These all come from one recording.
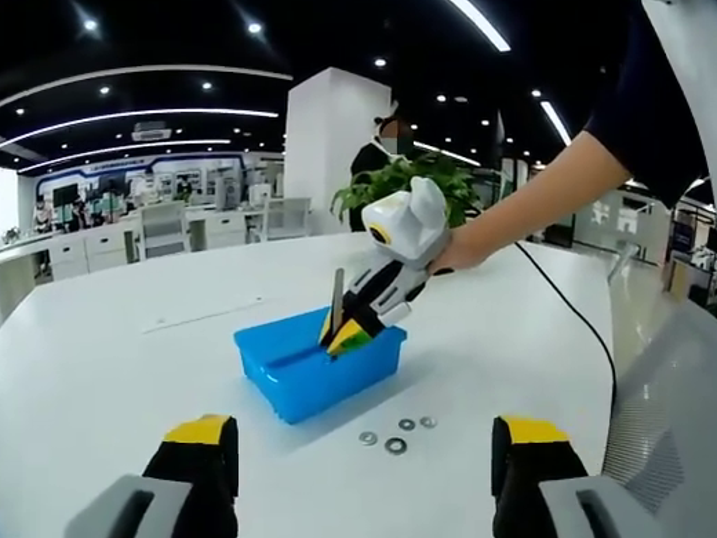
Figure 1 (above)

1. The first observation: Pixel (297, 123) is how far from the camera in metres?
3.56m
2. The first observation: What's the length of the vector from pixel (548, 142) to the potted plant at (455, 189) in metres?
5.30m
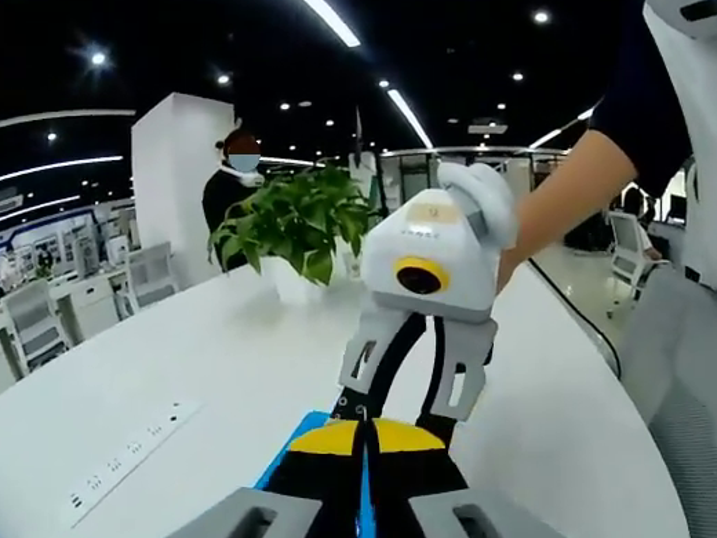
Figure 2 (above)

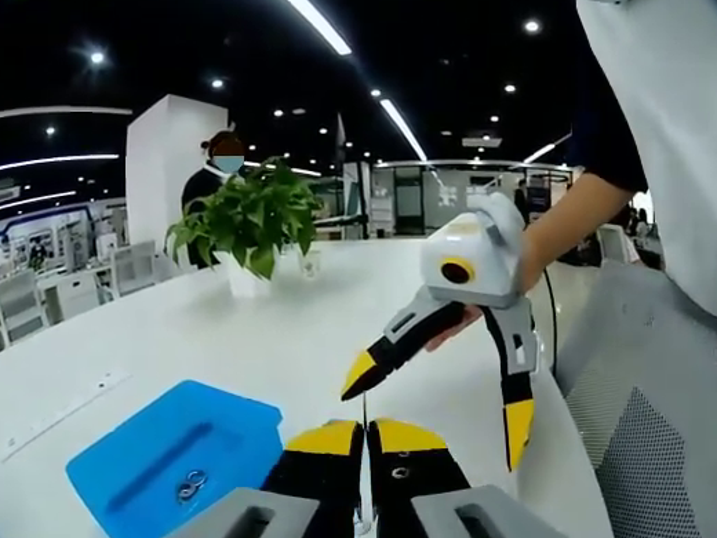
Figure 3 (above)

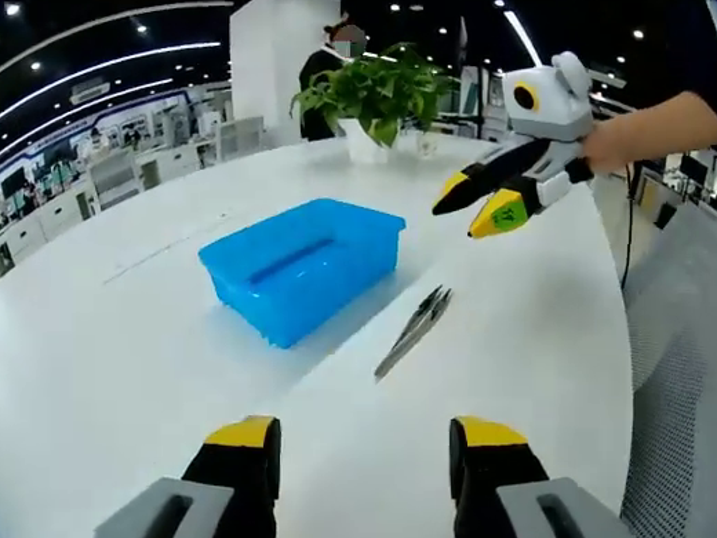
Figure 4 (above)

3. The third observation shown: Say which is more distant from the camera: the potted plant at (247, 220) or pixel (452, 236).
the potted plant at (247, 220)
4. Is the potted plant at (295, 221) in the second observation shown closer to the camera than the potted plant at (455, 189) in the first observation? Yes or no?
yes
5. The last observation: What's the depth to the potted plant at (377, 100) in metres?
0.61m
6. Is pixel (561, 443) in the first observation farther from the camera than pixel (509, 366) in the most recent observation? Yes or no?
no
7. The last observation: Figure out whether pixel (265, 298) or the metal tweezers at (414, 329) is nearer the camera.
pixel (265, 298)
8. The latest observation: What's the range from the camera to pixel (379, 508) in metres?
0.11m
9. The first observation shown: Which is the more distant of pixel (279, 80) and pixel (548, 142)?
pixel (548, 142)
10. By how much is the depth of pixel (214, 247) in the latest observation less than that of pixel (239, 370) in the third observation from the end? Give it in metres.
0.17m
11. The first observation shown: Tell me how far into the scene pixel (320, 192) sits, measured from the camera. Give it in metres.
3.36m
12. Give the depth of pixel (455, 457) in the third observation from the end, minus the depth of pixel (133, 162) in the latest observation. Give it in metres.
-1.49m
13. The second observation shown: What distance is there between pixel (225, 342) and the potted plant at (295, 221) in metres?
0.29m
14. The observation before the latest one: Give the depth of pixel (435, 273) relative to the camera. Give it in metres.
0.22m
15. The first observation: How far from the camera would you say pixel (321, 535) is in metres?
0.13m
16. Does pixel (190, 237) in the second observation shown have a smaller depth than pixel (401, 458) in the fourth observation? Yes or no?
no
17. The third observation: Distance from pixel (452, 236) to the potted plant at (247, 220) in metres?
0.50m
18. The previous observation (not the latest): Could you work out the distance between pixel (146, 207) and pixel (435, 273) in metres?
3.60m
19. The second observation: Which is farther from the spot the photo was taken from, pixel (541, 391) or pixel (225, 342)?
pixel (225, 342)
